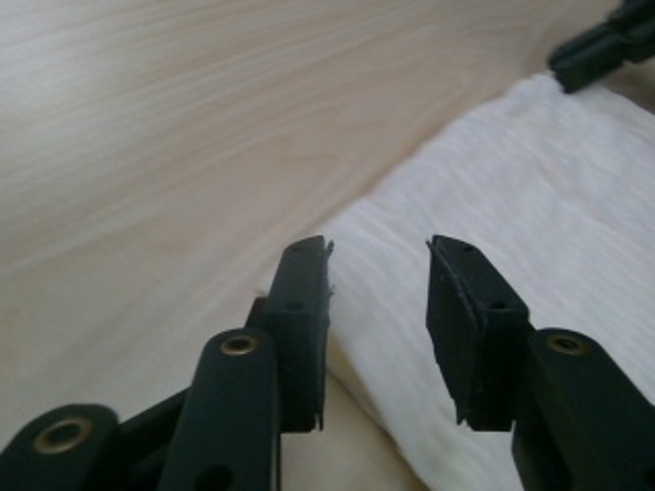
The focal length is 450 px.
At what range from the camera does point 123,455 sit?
0.061 meters

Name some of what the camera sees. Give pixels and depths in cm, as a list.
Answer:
- cloth (565, 205): 22.2 cm

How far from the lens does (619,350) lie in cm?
18.2

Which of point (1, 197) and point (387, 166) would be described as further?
point (387, 166)

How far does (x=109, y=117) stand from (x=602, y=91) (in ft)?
0.996

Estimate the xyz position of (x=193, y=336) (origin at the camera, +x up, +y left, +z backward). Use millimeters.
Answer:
(-29, 43, -144)

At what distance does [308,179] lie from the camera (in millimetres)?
194

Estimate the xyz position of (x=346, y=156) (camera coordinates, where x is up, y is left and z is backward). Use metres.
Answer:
(0.041, -0.009, -0.207)

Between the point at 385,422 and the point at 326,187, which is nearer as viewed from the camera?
the point at 385,422

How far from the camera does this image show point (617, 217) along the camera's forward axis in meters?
0.225

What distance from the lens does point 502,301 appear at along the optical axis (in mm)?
74

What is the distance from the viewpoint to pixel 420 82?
258mm

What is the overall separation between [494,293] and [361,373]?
8.0 cm

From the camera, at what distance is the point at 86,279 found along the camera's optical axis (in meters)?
0.146

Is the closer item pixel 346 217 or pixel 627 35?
pixel 346 217

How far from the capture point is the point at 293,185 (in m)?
0.189

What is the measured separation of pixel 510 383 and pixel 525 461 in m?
0.012

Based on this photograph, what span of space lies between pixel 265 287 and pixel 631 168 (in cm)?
22.7
